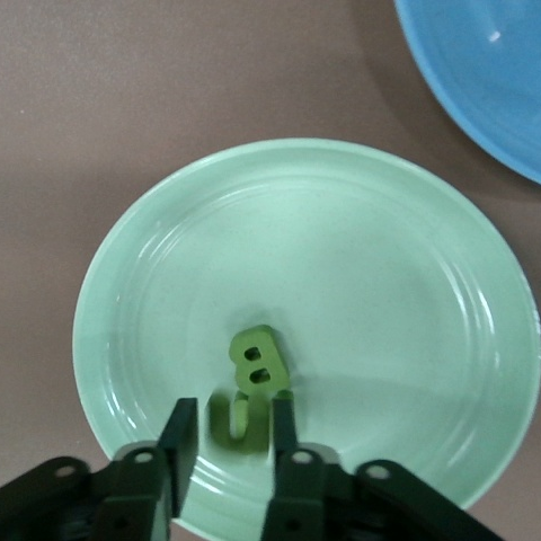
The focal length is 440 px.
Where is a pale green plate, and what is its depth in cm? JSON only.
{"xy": [393, 293], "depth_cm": 19.4}
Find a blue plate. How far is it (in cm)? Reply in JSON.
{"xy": [521, 72], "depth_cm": 16.4}
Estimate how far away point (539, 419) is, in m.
0.21
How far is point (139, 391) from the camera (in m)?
0.21
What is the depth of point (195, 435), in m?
0.16
